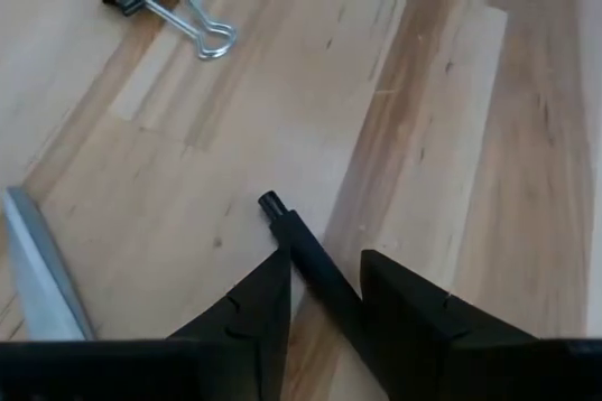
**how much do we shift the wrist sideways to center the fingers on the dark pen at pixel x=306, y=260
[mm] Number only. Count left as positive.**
+7

